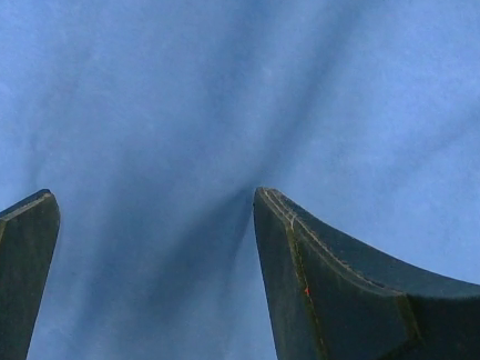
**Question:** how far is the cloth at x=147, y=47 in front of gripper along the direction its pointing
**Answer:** 4.9 centimetres

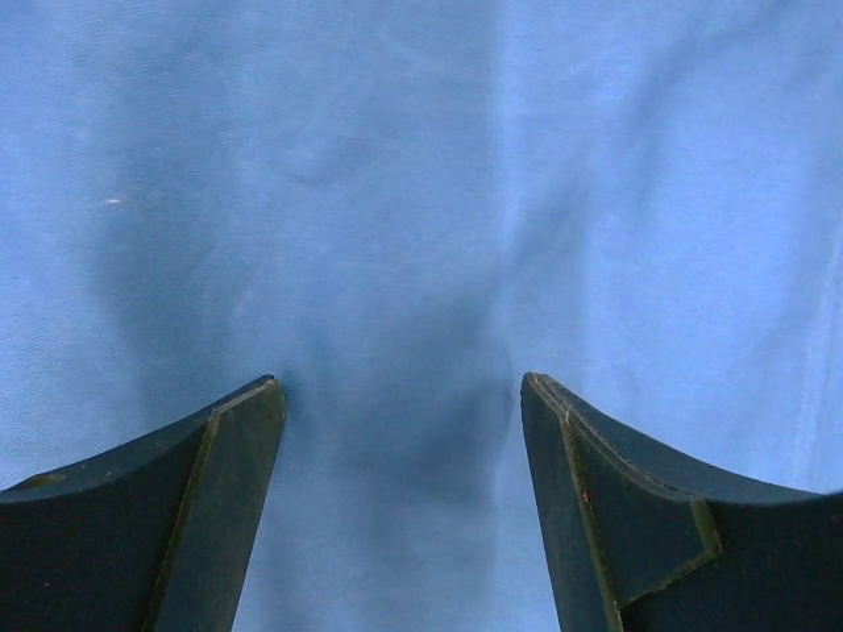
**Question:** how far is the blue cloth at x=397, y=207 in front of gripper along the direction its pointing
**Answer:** 3.8 centimetres

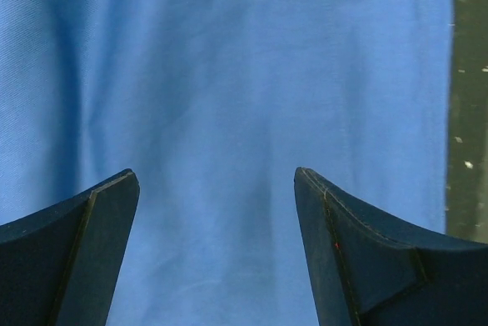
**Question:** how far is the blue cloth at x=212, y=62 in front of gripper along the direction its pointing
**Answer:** 6.9 centimetres

